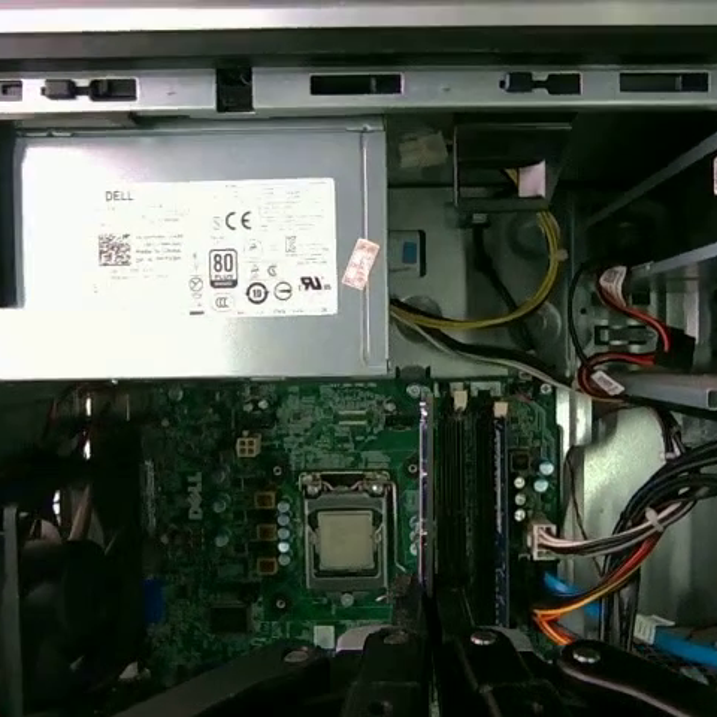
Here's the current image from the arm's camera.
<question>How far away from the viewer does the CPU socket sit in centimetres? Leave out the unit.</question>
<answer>32.3</answer>
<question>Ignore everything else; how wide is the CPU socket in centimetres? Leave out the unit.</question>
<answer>4.5</answer>
